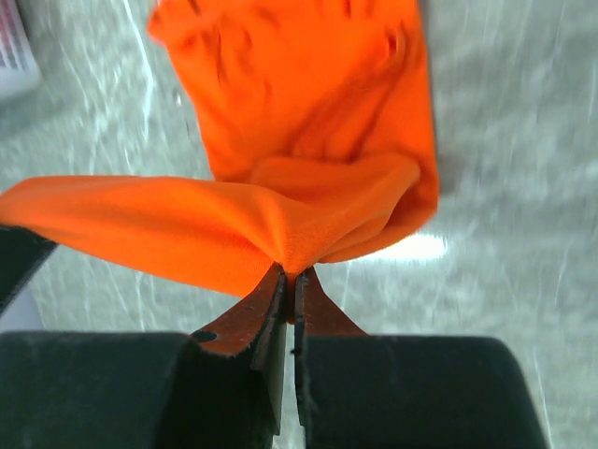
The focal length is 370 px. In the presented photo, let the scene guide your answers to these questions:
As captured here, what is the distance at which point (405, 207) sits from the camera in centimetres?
26.2

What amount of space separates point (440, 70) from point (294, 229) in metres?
0.174

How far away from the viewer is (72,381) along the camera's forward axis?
0.031 m

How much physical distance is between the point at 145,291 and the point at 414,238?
365mm

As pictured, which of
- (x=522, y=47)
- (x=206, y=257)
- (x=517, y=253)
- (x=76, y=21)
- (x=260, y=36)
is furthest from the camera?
(x=76, y=21)

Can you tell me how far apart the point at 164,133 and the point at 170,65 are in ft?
0.225

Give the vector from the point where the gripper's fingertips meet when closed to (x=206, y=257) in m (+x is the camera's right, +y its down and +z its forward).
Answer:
(-0.040, -0.003, 0.017)

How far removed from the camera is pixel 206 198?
15.9 centimetres

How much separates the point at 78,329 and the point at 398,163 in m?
0.614

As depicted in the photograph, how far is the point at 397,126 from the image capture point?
26.1 cm

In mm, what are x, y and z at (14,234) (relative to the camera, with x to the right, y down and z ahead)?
(-156, 6, 194)

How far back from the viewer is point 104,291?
535 millimetres

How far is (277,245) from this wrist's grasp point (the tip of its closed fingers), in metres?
0.015

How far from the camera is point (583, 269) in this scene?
9.18 inches

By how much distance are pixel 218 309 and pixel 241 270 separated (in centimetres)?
28.0

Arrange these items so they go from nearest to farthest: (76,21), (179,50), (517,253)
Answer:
(517,253) < (179,50) < (76,21)

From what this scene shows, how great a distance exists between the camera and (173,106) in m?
0.370

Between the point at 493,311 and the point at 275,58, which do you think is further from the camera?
the point at 275,58

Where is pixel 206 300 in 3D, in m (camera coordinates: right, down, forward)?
(-0.115, 0.090, 0.425)

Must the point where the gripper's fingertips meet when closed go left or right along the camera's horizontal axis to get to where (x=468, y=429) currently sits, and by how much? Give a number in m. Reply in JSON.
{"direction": "right", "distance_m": 0.018}

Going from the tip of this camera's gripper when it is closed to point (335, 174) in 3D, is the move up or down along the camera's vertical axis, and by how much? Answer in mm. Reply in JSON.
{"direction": "up", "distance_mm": 54}

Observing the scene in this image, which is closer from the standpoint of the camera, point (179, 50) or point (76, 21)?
point (179, 50)

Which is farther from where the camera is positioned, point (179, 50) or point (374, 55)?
point (179, 50)

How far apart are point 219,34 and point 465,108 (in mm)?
204

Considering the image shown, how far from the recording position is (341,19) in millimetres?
255

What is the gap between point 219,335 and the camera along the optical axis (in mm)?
74

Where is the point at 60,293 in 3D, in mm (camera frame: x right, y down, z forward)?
(-413, 118, 609)
